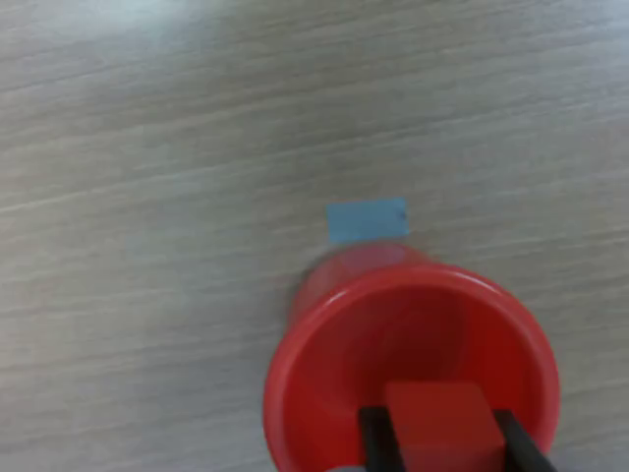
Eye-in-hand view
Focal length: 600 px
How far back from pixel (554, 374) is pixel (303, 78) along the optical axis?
2 inches

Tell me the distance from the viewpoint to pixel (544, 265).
10 inches

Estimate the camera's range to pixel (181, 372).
10 inches

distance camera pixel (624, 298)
11 inches

